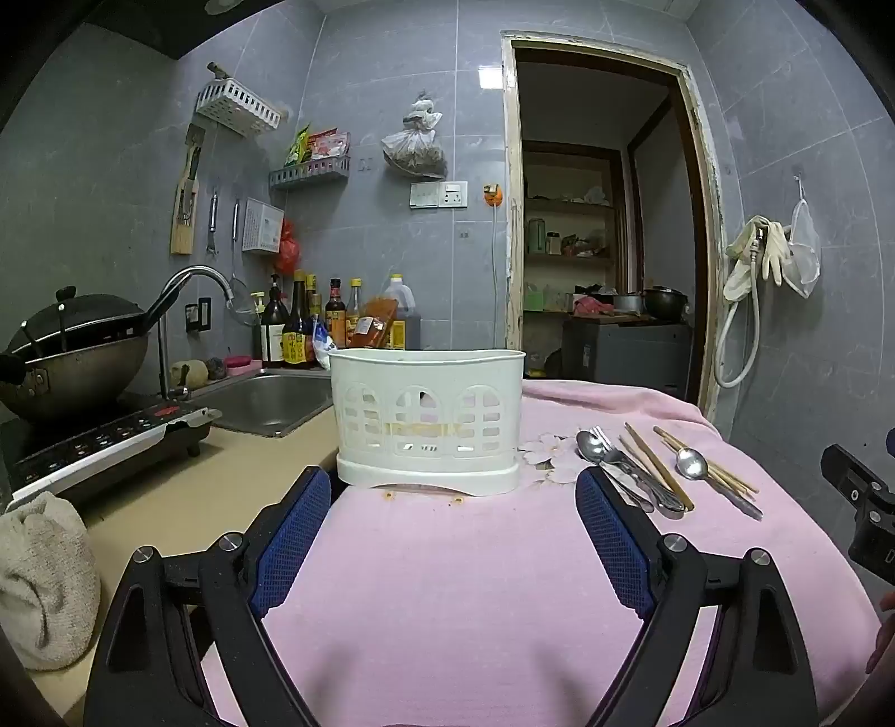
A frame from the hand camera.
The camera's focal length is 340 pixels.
Does this frame include the bottles? Format: JSON
Answer:
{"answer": true}
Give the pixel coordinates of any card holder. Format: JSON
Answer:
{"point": null}
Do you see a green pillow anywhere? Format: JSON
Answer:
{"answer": false}
i need the depth for the white holder at (428, 423)
(in inches) No need to be exact. Format: JSON
Answer:
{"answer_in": 12}
